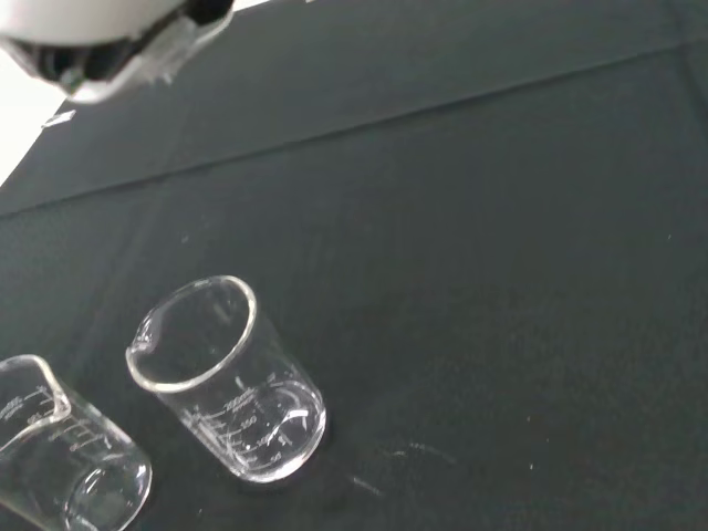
camera range to the spot at (x=12, y=485): 33.1cm.
camera range to the spot at (x=419, y=163): 51.7cm.
camera range to the spot at (x=226, y=325): 35.8cm.
